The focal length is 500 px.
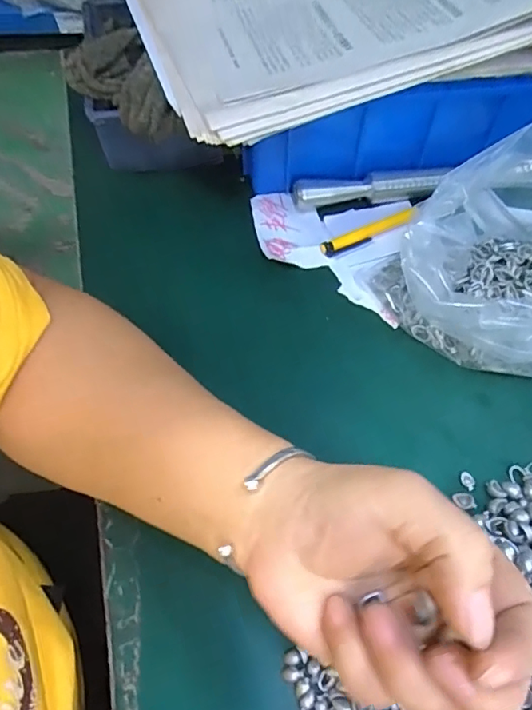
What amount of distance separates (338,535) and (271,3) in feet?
1.154

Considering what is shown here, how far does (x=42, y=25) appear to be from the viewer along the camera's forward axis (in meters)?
1.885

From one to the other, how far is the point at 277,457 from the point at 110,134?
280mm

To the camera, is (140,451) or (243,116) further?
(243,116)

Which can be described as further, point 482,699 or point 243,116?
point 243,116

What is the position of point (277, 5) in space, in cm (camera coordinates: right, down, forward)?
(1.0, -23.0, 35.5)

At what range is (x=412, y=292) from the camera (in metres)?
0.305

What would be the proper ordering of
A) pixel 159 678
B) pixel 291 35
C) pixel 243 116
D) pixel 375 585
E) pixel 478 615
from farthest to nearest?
1. pixel 291 35
2. pixel 243 116
3. pixel 159 678
4. pixel 375 585
5. pixel 478 615

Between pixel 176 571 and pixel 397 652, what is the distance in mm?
149

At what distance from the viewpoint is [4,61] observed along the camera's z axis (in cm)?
201.7

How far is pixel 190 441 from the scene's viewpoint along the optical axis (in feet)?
0.717

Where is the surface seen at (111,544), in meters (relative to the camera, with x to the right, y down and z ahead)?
(-0.084, 0.105, 0.279)

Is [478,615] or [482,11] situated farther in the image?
[482,11]

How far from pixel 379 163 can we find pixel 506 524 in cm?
28.2

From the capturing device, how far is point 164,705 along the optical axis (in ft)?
0.779

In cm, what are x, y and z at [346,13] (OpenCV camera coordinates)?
(5.6, -22.5, 35.0)

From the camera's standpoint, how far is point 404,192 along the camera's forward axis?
1.309 ft

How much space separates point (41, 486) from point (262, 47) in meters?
0.383

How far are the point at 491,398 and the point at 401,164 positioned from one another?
0.201m

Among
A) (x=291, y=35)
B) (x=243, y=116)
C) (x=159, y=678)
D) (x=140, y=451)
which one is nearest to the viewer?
(x=140, y=451)

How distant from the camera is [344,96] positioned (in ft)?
1.012

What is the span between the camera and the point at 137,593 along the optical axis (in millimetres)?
265

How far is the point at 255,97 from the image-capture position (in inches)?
12.12
